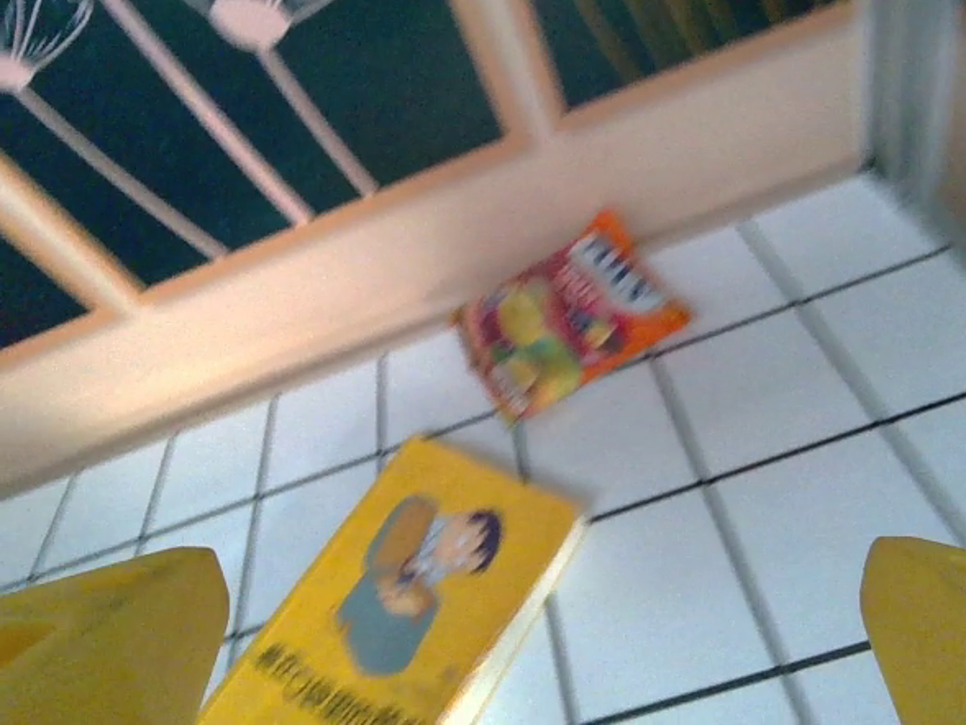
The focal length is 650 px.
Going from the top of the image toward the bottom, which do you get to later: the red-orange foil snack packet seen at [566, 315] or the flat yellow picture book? The flat yellow picture book.
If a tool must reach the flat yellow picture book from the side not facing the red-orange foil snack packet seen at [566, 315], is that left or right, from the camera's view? Left.
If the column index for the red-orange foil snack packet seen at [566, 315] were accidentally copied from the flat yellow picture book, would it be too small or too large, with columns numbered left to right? Too small.
